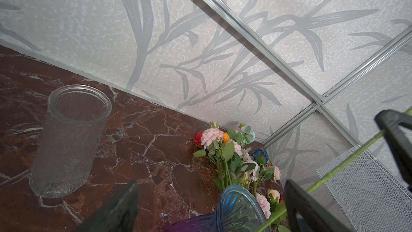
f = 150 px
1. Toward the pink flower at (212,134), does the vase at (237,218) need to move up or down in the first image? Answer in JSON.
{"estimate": "up"}
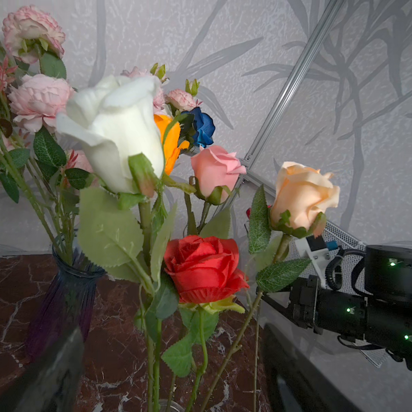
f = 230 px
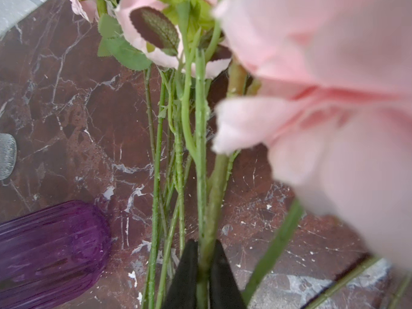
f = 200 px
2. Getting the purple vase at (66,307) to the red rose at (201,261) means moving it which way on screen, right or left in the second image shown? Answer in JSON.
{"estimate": "right"}
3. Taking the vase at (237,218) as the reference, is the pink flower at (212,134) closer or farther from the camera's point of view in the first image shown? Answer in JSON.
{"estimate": "farther"}
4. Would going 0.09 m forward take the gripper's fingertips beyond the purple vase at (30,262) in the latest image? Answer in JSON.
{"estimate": true}
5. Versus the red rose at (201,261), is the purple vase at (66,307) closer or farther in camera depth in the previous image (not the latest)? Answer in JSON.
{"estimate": "farther"}
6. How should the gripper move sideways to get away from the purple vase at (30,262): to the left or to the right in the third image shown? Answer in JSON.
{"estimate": "right"}
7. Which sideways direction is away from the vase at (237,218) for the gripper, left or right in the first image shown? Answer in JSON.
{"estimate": "left"}
